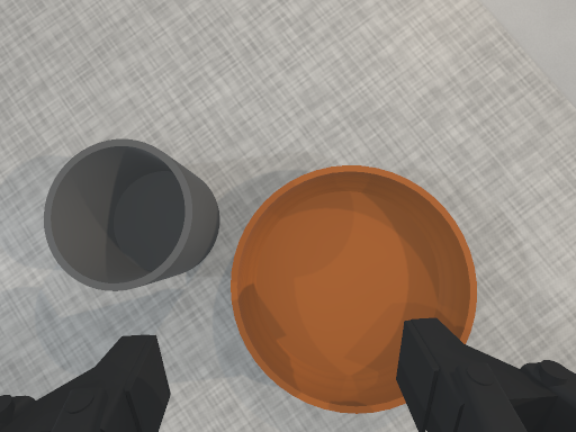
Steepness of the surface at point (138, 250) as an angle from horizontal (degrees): 0
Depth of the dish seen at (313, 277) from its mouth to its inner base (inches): 0.5
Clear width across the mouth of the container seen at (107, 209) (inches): 1.7
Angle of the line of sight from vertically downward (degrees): 6
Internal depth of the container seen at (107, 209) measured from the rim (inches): 1.2
